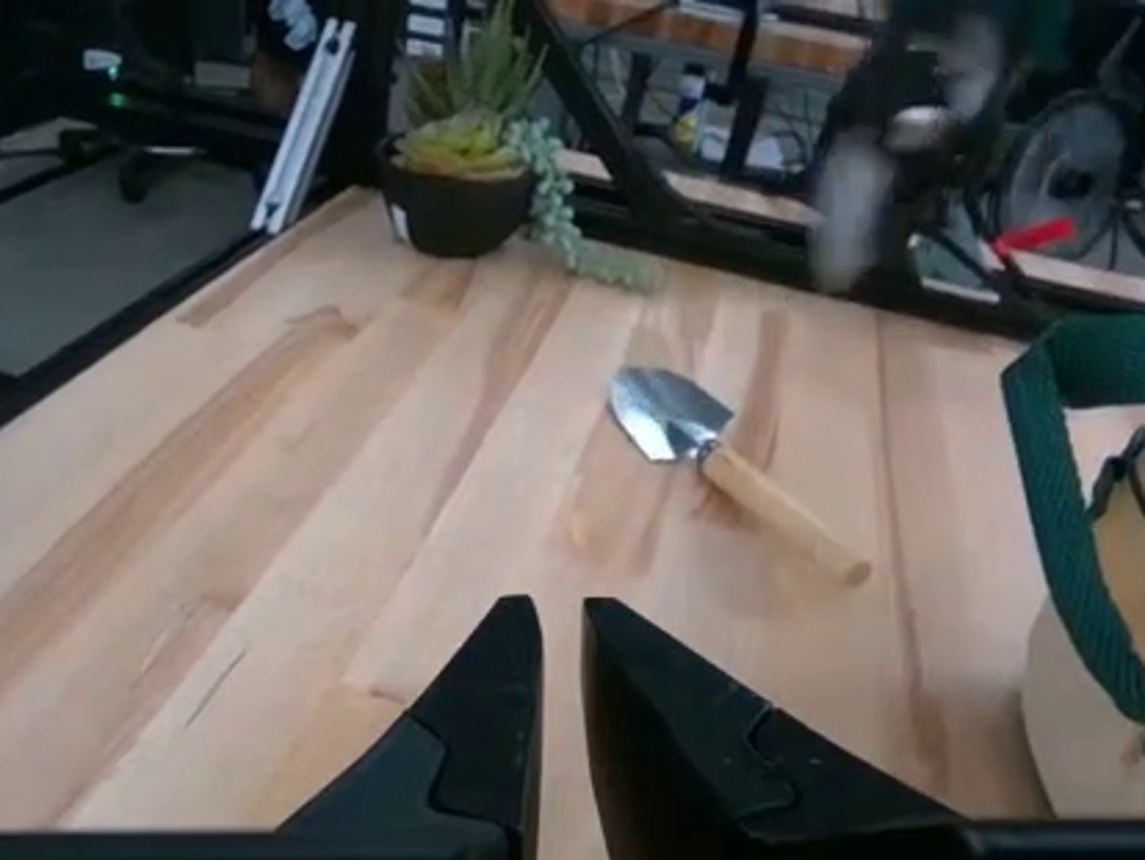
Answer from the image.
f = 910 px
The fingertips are 152 millimetres off the work surface.
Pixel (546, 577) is 0 millimetres above the work surface.
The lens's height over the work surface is 232 millimetres.
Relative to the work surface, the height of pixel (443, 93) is 85 millimetres.
